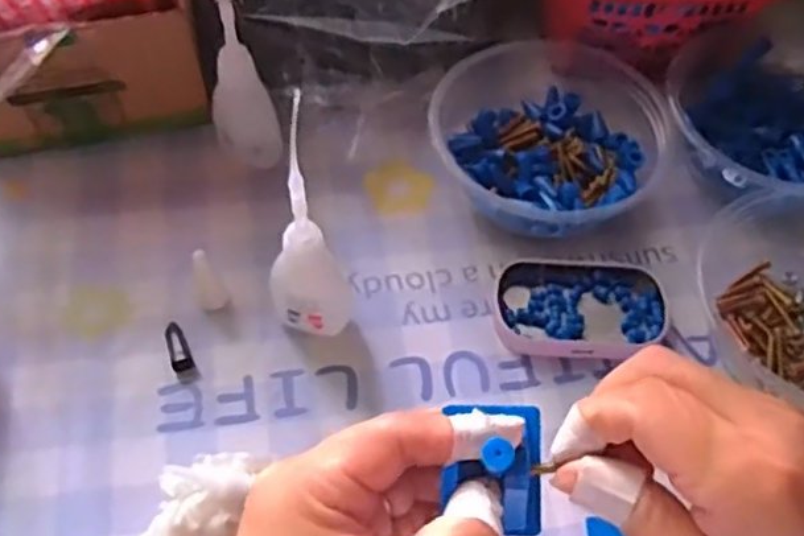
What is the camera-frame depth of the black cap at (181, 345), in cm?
36.7
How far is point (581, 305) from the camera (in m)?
0.381
